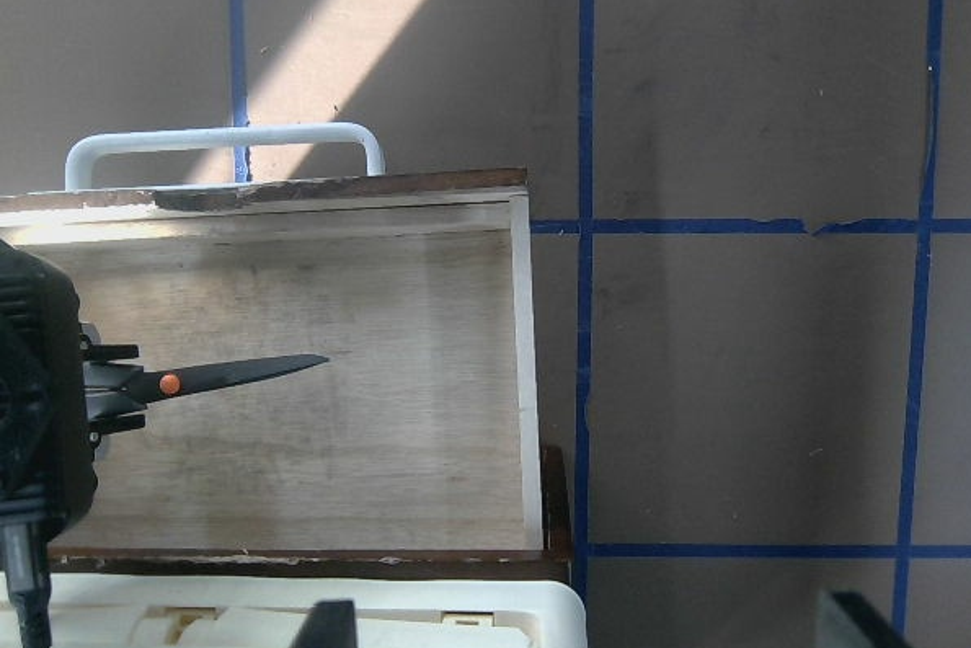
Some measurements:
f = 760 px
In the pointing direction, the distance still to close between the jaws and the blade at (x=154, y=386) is 21.2 cm.
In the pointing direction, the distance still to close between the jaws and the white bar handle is 24.3 cm.
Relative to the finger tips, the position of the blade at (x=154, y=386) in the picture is higher.
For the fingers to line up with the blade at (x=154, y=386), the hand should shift 19.6 cm left.
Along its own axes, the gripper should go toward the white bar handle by 23.7 cm left and 13.1 cm up.
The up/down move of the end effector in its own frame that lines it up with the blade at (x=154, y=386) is 1.1 cm up.
